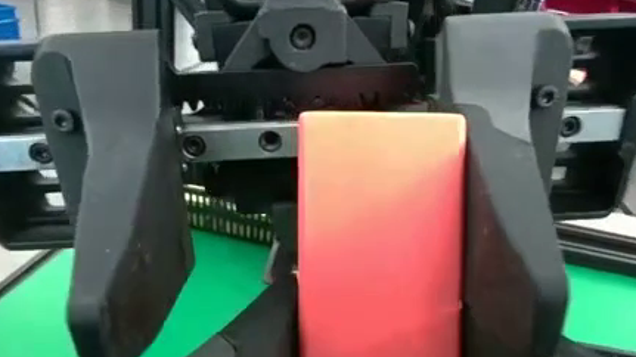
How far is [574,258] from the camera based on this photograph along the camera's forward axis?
0.500 meters

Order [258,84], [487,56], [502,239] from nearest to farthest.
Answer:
[502,239], [487,56], [258,84]

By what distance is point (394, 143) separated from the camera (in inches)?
3.35

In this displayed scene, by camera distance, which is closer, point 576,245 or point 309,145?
point 309,145

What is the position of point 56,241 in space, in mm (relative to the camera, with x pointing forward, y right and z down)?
(129, -71, 17)

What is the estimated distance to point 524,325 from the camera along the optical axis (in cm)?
6.2

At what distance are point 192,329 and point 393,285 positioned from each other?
295mm

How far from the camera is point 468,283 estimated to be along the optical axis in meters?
0.083

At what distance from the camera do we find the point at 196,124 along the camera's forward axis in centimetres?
12.3

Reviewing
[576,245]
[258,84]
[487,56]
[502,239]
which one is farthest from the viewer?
[576,245]

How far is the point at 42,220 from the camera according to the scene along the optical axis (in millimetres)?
131

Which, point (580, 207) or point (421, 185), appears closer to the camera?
point (421, 185)

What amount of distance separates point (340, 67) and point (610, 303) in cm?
45.0

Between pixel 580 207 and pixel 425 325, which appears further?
pixel 580 207

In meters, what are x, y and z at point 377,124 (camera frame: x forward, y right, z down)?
(0.085, 0.010, -0.009)

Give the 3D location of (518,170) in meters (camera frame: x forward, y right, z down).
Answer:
(0.078, 0.033, -0.001)

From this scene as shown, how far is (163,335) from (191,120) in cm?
25.6

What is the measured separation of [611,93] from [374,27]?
0.223ft

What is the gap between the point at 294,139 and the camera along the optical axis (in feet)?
0.401

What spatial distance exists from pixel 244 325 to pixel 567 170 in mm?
111

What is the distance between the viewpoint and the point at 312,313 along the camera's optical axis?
84 millimetres

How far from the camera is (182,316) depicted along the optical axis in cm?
35.3

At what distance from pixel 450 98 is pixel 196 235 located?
39.2cm
